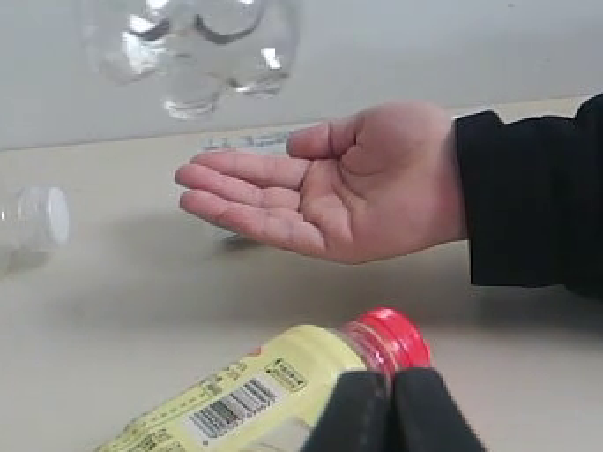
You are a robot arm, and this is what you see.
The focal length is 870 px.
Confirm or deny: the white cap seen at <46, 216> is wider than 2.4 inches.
Nope.

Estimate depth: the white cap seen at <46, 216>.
53.0 centimetres.

